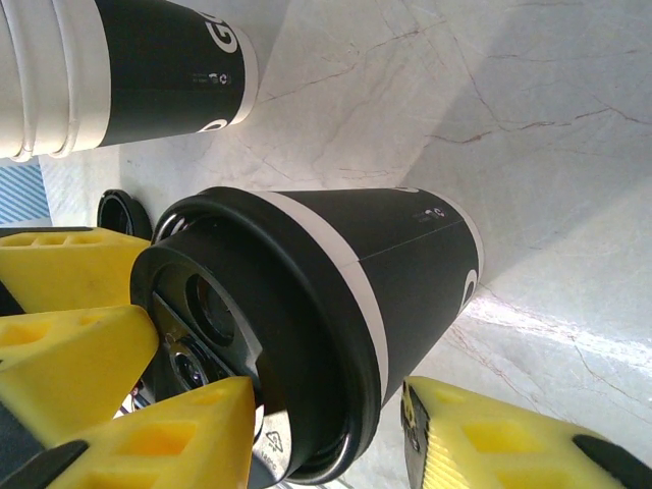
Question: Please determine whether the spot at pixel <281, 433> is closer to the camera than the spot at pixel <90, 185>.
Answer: yes

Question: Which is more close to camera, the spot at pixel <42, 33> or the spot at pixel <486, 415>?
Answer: the spot at pixel <486, 415>

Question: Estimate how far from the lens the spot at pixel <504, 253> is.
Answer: 6.7 inches

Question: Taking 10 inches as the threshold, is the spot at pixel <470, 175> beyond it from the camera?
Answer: no

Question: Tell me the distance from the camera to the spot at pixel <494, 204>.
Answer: 6.6 inches

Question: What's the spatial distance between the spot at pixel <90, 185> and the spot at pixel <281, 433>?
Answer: 19.2 inches

